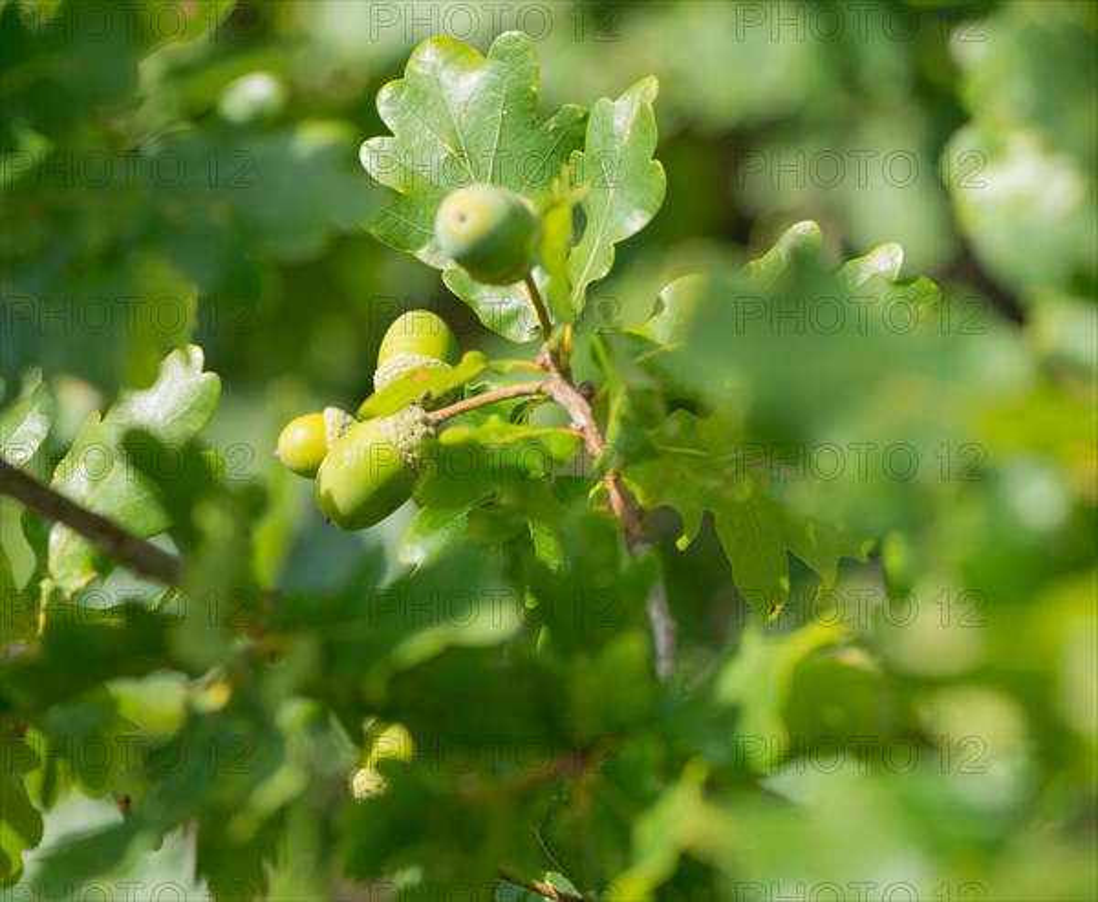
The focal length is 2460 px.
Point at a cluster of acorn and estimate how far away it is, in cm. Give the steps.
Position in the image: (405, 350)
Opposite edges: (324, 515), (511, 193)
Size in the image = sqrt((511 - 324)^2 + (515 - 193)^2) = 372 px
Real size: about 6.6 cm
Distance from the camera = focal length * real size / size in the image = 2460 * 6.6 / 372 = 43.6 cm
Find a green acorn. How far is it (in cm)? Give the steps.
Position in the image: (374, 469)
Opposite edges: (328, 518), (425, 412)
Size in the image = sqrt((425 - 328)^2 + (518 - 412)^2) = 144 px
Real size: about 2.5 cm
Distance from the camera = focal length * real size / size in the image = 2460 * 2.5 / 144 = 42.7 cm
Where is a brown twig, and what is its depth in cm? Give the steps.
Position in the image: (610, 482)
Opposite edges: (526, 280), (672, 668)
Size in the image = sqrt((672 - 526)^2 + (668 - 280)^2) = 415 px
Real size: about 7.1 cm
Distance from the camera = focal length * real size / size in the image = 2460 * 7.1 / 415 = 42.1 cm
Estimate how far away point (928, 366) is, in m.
0.298
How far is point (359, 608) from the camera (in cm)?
35.2
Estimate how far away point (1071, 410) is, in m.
0.295
